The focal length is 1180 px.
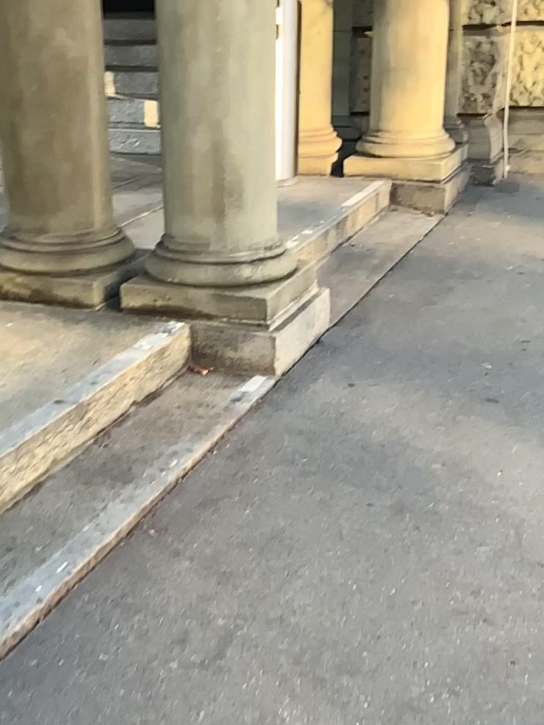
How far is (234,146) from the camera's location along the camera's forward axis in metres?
4.14

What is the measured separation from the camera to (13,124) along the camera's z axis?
437 cm

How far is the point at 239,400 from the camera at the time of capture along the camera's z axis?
386 cm

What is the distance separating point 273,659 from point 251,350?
1779mm

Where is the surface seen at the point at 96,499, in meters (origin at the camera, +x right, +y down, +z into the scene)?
(-0.47, 0.37, 3.12)

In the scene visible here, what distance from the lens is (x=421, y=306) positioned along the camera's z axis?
16.0 feet

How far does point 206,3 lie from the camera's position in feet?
13.1

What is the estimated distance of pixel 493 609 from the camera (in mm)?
2726

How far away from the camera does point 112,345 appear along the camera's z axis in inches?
155

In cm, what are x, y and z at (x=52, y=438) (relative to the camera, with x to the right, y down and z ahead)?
(-62, 21, 327)

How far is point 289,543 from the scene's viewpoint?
9.81 ft

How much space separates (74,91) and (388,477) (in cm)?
192

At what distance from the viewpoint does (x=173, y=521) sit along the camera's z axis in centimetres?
308

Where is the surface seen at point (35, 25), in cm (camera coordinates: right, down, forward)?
(-84, -119, 420)
